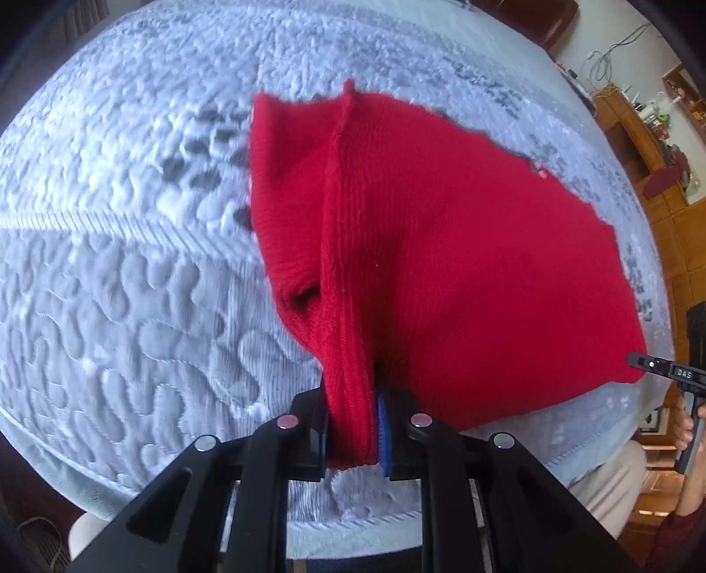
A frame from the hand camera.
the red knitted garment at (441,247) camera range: 162 mm.
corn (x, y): Not found.
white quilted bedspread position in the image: (133,265)
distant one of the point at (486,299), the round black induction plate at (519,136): Not in view.
